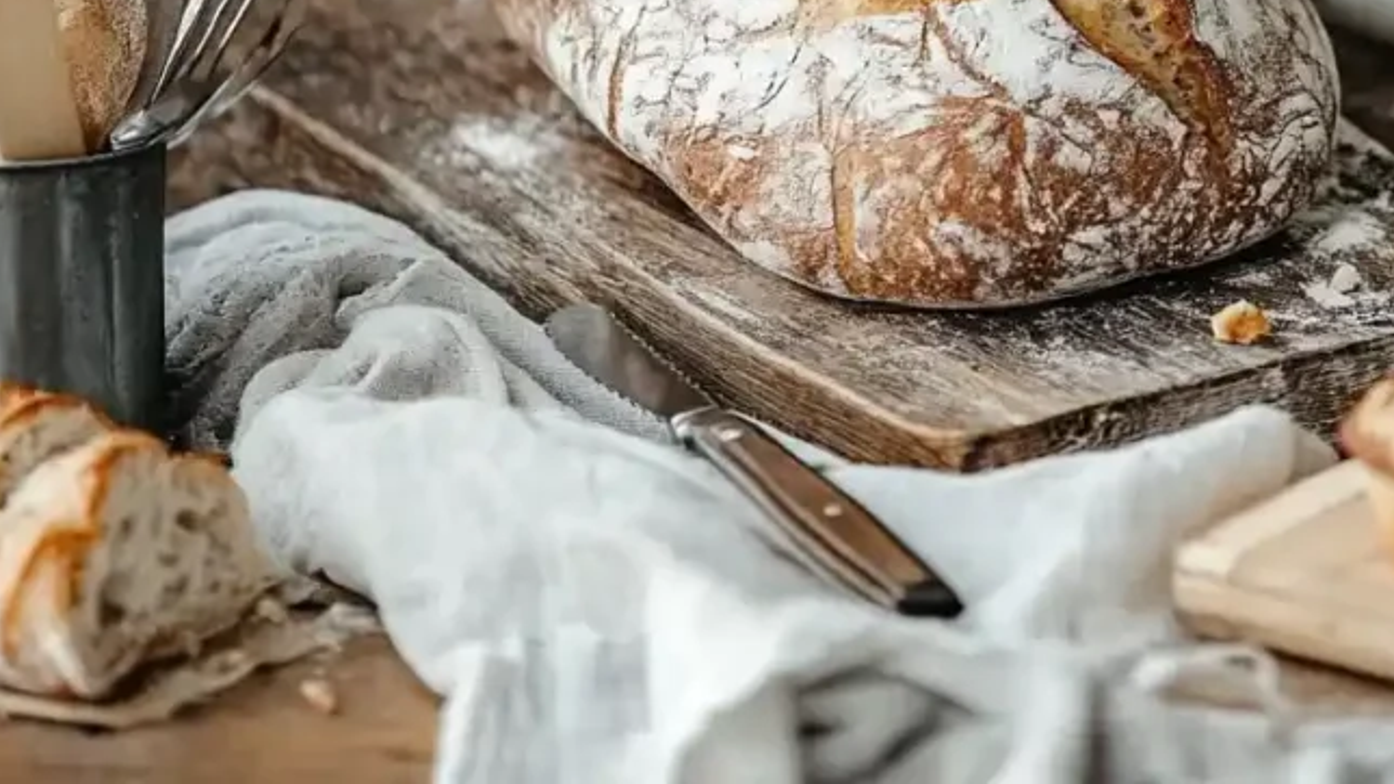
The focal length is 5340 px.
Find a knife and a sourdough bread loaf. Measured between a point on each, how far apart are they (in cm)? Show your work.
Knife: at (758, 471), depth: about 110.8 cm
Sourdough bread loaf: at (905, 5), depth: about 121.2 cm
Difference in the image plane: about 9.9 cm
Depth difference = 121.2 - 110.8 = 10.4 cm
Straight-line distance = sqrt(difference in the image plane^2 + depth difference^2) = sqrt(9.9^2 + 10.4^2) = 14.4 cm
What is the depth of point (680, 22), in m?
1.246
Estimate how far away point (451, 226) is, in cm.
127.4
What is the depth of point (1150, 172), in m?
1.200
